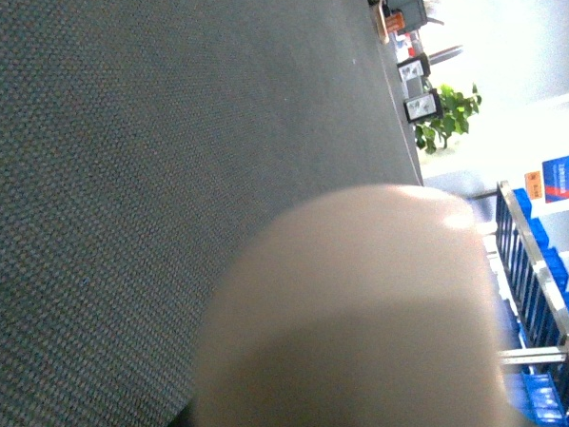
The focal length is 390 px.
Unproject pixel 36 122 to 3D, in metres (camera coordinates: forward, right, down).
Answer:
(0.109, -0.069, -0.025)

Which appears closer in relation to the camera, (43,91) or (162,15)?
(43,91)

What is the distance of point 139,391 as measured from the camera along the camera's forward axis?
4.56 inches

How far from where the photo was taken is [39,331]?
9.5 centimetres

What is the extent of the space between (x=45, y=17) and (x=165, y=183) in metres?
0.062

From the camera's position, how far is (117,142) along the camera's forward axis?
0.433ft

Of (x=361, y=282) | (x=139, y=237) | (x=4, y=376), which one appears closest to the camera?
(x=361, y=282)

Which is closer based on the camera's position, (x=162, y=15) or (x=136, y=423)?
(x=136, y=423)

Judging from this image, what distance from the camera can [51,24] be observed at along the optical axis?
0.396 ft

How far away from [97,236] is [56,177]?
0.066ft

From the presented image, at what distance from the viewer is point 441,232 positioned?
0.065 meters

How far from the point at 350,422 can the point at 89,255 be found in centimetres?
9.0

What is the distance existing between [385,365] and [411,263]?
0.054 feet

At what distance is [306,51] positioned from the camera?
0.390 metres

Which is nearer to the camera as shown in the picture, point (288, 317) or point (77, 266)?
point (288, 317)

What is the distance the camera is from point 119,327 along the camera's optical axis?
115mm

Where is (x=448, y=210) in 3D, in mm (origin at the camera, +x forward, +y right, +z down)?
(69, 30, -1)

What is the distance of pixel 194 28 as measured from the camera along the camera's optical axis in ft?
0.646

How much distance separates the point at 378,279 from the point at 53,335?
3.36 inches

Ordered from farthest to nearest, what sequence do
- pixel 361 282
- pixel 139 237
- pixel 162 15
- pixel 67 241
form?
pixel 162 15
pixel 139 237
pixel 67 241
pixel 361 282

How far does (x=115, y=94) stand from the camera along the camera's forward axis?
13.6 centimetres

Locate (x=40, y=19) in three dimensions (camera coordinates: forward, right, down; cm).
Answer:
(11.8, -7.3, -5.8)

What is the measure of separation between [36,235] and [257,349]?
0.238 ft
